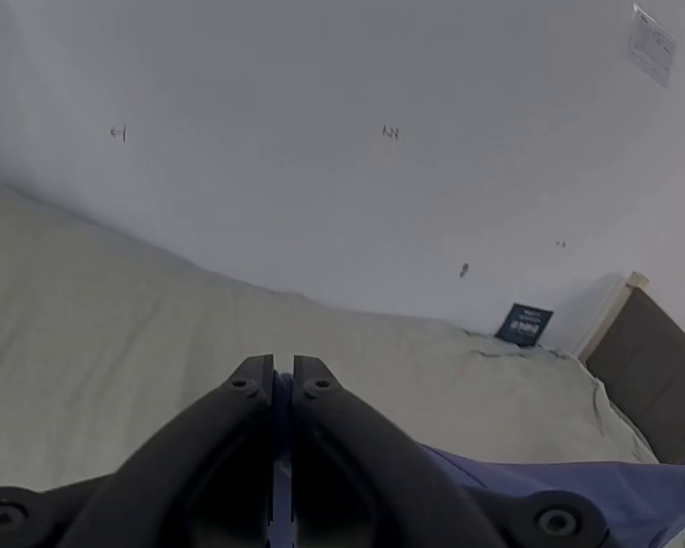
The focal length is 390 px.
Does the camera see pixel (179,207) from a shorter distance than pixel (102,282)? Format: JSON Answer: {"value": false}
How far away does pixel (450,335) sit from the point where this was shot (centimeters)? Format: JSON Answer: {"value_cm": 110.8}
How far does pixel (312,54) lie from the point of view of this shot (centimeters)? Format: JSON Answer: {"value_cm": 75.3}
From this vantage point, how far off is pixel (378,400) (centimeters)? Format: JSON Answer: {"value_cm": 80.1}
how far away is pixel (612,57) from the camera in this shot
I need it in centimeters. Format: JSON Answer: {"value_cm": 77.8}
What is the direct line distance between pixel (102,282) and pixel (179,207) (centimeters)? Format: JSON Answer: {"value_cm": 28.1}
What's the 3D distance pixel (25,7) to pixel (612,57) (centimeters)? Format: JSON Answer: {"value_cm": 156.5}
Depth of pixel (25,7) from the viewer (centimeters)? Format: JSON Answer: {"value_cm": 60.1}
